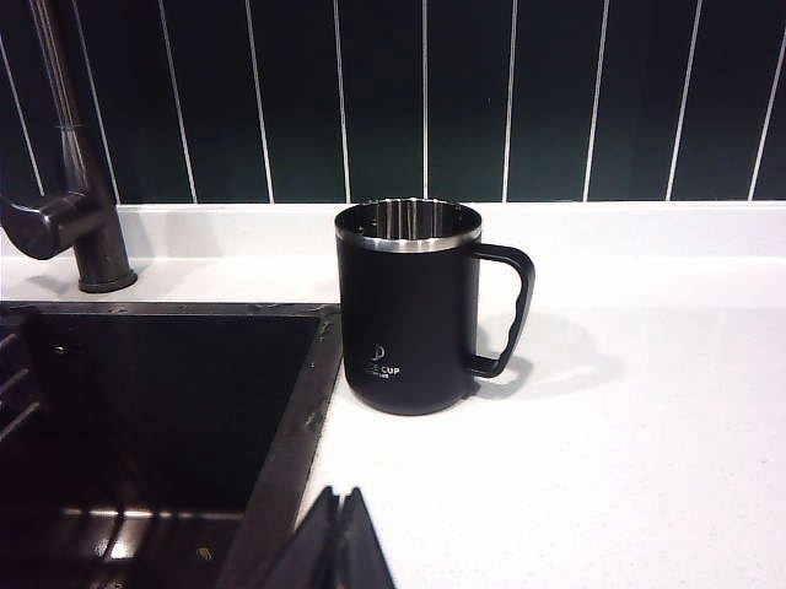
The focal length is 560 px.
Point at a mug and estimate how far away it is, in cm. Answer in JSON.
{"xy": [412, 313], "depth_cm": 29.7}
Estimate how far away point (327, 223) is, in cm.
55.0
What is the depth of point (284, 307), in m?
0.455
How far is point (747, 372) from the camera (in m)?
0.365
